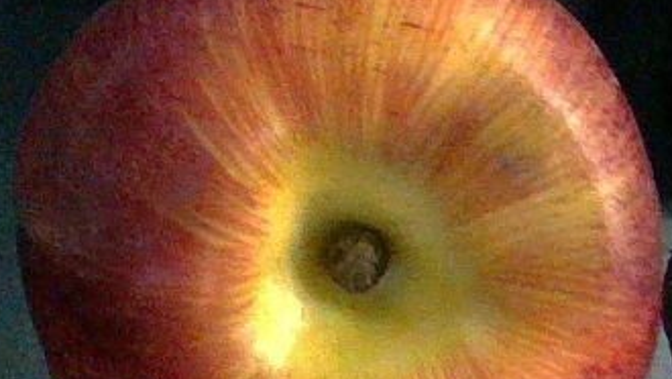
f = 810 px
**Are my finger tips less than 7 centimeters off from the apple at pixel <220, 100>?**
yes

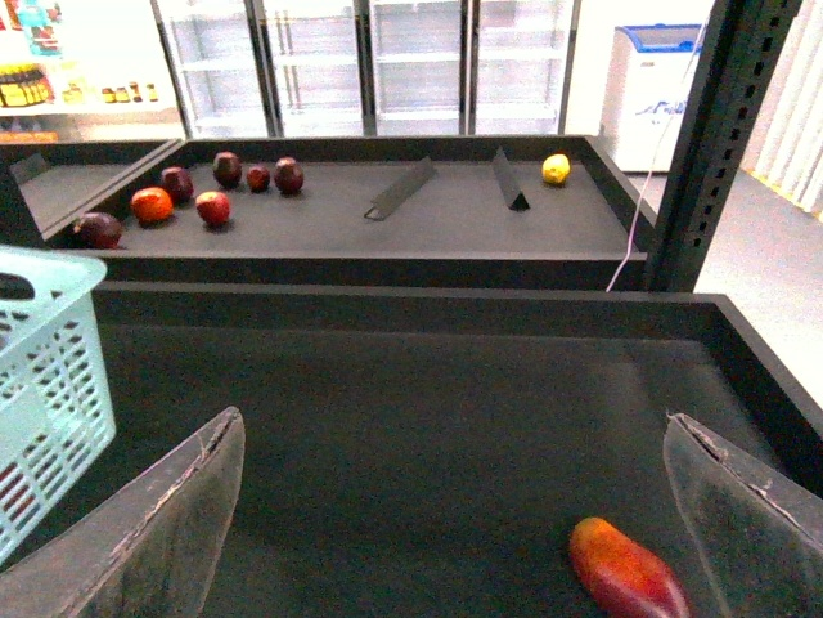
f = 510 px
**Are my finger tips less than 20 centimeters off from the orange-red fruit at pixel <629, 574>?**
no

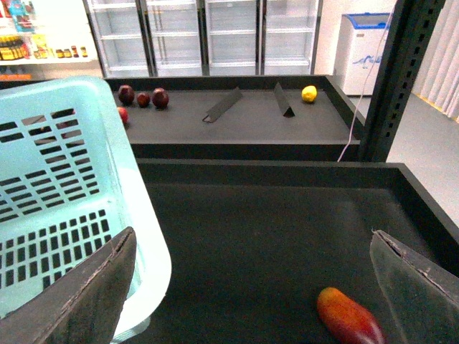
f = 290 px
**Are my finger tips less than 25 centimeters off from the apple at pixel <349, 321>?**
no

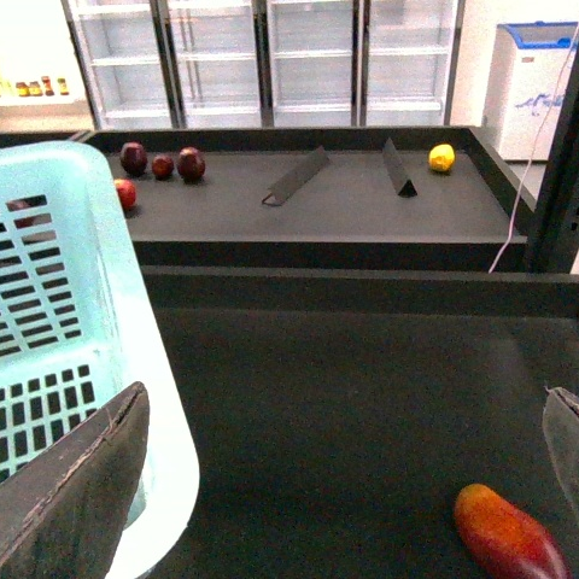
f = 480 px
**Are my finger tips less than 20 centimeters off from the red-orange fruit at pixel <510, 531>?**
no

